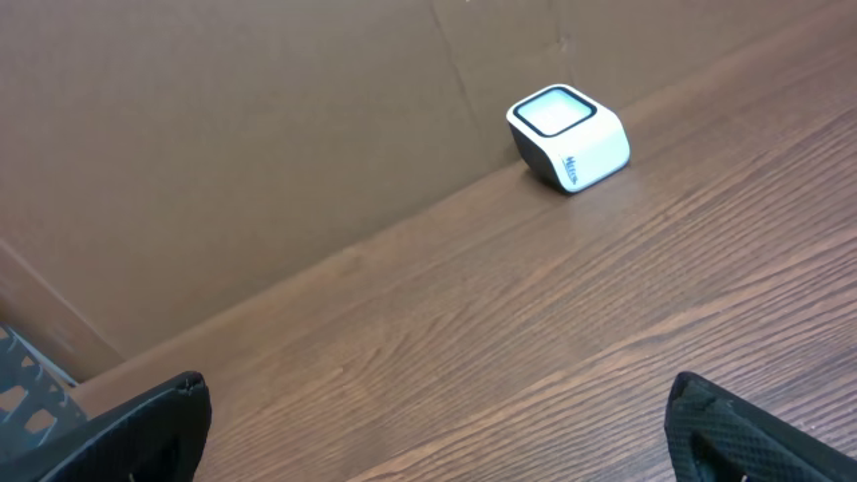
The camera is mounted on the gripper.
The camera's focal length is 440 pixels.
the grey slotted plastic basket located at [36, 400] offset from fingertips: 26 cm to the left, 15 cm down, 14 cm forward
